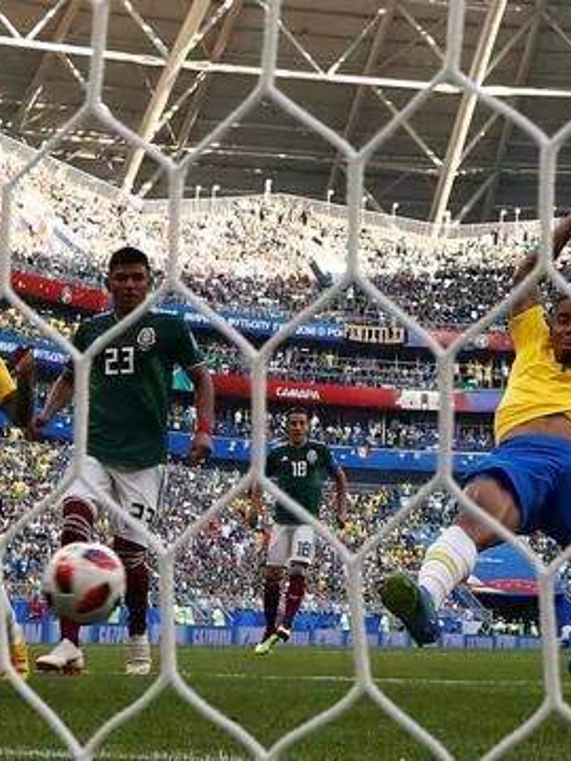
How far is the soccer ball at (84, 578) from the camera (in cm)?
365.4
